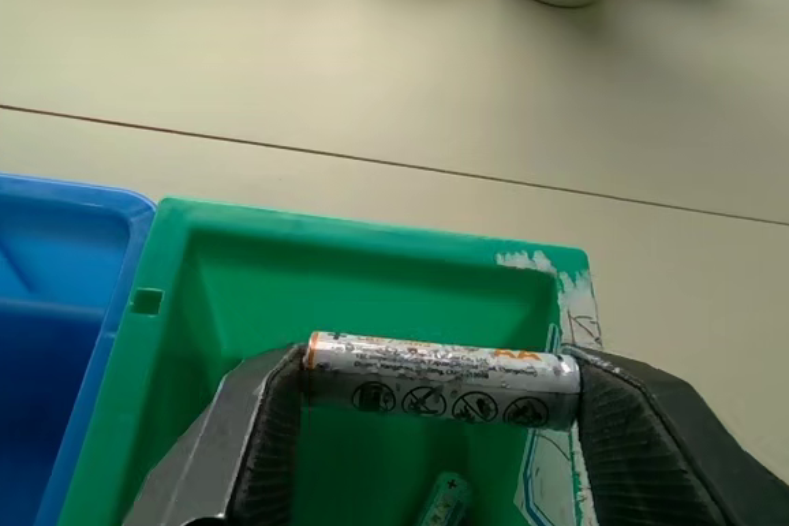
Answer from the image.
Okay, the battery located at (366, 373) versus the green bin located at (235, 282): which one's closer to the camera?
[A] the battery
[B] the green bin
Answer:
A
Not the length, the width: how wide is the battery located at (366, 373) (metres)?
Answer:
0.013 metres
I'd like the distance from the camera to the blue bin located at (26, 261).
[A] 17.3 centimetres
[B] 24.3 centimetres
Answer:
A
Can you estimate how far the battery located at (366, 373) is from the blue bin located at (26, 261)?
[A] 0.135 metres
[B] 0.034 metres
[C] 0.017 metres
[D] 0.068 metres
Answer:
A
